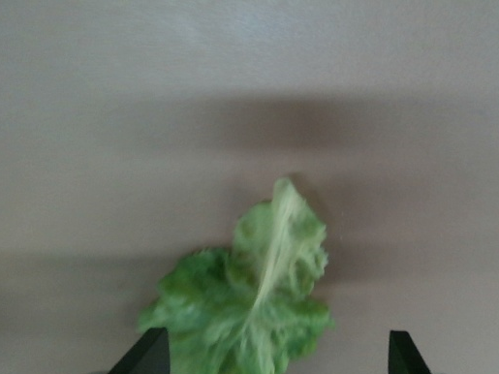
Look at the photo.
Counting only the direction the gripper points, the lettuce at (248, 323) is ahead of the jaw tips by 7.6 cm.
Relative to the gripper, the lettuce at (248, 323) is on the left.
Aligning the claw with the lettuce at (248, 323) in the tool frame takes 2.6 cm left and 2.7 cm down.
